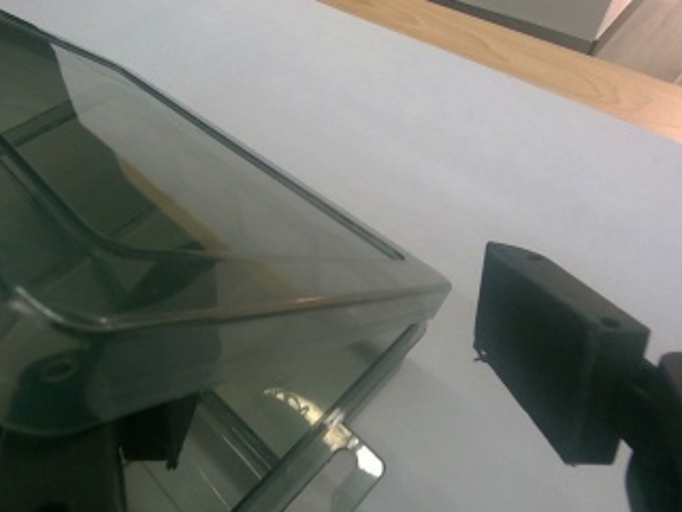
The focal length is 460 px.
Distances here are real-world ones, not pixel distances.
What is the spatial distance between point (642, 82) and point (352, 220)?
26.0 centimetres

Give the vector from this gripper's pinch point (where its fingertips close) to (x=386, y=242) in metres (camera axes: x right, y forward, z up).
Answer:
(0.021, 0.107, 0.013)

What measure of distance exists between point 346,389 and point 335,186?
10.9cm

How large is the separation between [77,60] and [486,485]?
342mm

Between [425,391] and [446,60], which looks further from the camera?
[446,60]

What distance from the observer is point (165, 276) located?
0.607ft

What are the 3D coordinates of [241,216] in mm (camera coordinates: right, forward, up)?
(-48, 219, 19)

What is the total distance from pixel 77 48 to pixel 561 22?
1471 millimetres

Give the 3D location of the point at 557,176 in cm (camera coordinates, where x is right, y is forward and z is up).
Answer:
(11.3, 25.3, 4.2)

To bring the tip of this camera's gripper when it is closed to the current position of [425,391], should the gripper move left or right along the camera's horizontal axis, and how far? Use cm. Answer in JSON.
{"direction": "right", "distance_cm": 3.1}

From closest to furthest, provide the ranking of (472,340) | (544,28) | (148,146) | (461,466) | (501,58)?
1. (461,466)
2. (472,340)
3. (148,146)
4. (501,58)
5. (544,28)

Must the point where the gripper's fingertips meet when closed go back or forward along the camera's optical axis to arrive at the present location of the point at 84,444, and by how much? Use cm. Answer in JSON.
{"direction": "back", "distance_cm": 6.0}

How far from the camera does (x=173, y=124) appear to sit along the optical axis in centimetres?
26.7

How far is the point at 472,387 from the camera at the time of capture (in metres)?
0.178

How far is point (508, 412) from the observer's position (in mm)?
173

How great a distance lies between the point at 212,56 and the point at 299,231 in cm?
17.8

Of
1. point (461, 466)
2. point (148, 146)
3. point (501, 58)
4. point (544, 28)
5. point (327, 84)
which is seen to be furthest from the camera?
point (544, 28)

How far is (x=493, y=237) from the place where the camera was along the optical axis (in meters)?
0.225

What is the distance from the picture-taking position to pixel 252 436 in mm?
163

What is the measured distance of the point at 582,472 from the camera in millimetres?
162

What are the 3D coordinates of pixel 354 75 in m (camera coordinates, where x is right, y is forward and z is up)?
(0.009, 0.306, 0.119)

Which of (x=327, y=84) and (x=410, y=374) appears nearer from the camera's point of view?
(x=410, y=374)

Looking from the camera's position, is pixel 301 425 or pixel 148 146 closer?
pixel 301 425

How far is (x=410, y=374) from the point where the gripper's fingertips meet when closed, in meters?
0.082

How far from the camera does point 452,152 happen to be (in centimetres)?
26.2

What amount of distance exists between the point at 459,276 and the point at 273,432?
104mm

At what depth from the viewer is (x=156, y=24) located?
1.135 ft
